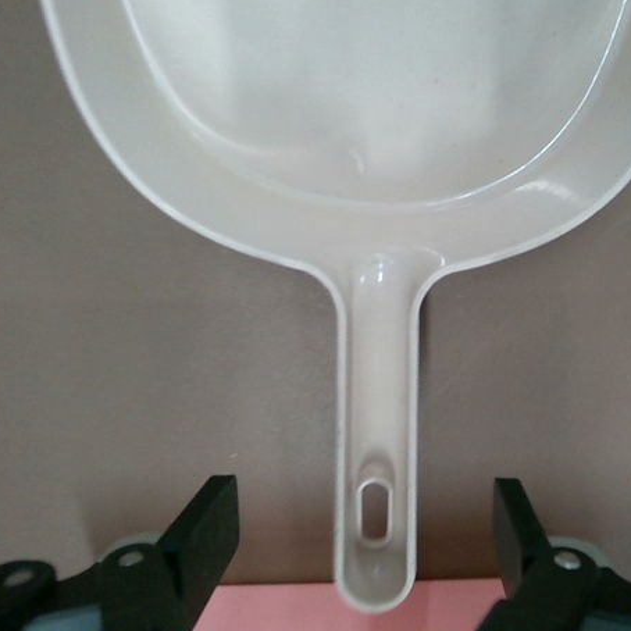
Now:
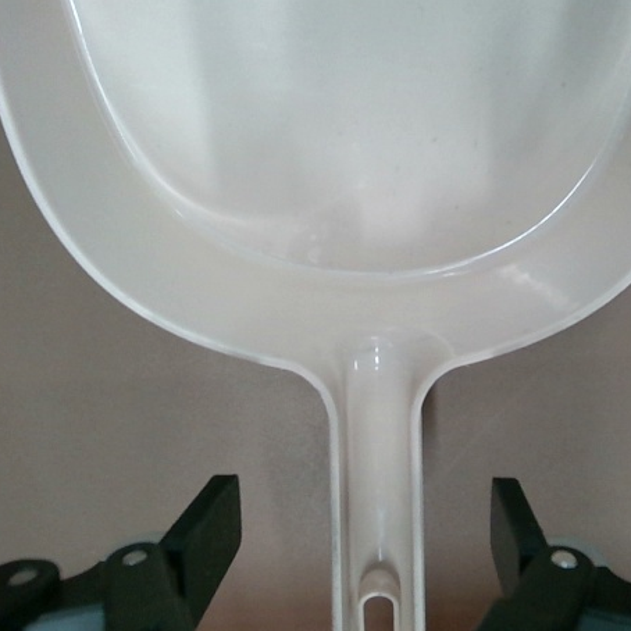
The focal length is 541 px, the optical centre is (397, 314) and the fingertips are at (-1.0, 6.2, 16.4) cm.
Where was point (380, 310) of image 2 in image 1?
[383, 233]
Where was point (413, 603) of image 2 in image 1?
[406, 497]
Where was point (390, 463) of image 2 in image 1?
[390, 363]
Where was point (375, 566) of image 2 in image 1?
[373, 458]
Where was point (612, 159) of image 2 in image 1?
[596, 103]
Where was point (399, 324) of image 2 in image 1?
[400, 243]
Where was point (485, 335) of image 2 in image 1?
[477, 249]
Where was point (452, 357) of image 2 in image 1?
[447, 265]
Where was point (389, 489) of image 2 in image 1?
[388, 389]
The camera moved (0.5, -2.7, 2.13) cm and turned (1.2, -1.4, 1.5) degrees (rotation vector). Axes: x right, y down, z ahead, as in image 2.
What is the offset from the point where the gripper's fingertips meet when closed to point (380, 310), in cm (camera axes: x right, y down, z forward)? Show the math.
Same point in image 1: (383, 233)
Lens distortion: small
Without the rotation = (383, 233) rotated by (-1.2, 1.4, -1.5) degrees = (394, 245)
Shift in y = 245 - 310 = -65 px
Pixels from centre = 245 - 314 = -69 px
Depth = (focal length * move down - pixels from centre * move ahead) / shift = (541 * (-2.7) - (-69) * 2.13) / (-65) = (-1460.7 - (-146.97)) / (-65) = -1313.73 / (-65) = 20.2 cm
Right of the camera = (x - centre x) * depth / focal length = (380 - 397) * 20.2 / 541 = -0.6 cm
Down from the camera = (y - centre y) * depth / focal length = (310 - 314) * 20.2 / 541 = -0.1 cm
From the fingertips = (right, down, depth) - fingertips = (-0.6, -0.1, 20.2) - (-1.0, 6.2, 16.4) = (0.4, -6.3, 3.8) cm
Between the fingers? no
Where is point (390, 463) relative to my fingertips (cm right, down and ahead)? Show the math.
Same point in image 1: (390, 363)
Lens distortion: small
Without the rotation = (390, 363) rotated by (-1.2, 1.4, -1.5) degrees = (405, 374)
Shift in y = 374 - 463 = -89 px
Pixels from centre = 374 - 314 = 60 px
Depth = (focal length * move down - pixels from centre * move ahead) / shift = (541 * (-2.7) - 60 * 2.13) / (-89) = (-1460.7 - 127.8) / (-89) = -1588.5 / (-89) = 17.8 cm
Right of the camera = (x - centre x) * depth / focal length = (390 - 397) * 17.8 / 541 = -0.2 cm
Down from the camera = (y - centre y) * depth / focal length = (463 - 314) * 17.8 / 541 = 4.9 cm
From the fingertips = (right, down, depth) - fingertips = (-0.2, 4.9, 17.8) - (-1.0, 6.2, 16.4) = (0.8, -1.3, 1.4) cm
Between the fingers? no
